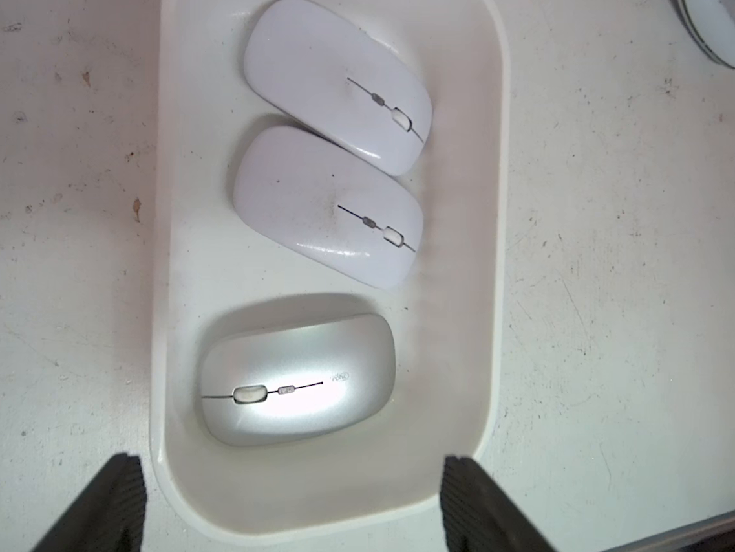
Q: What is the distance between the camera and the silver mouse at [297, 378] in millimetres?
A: Close to 223 millimetres.
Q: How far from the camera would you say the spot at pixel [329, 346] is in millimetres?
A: The depth is 231 millimetres.
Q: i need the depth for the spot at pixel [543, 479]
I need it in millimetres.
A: Approximately 344 millimetres.
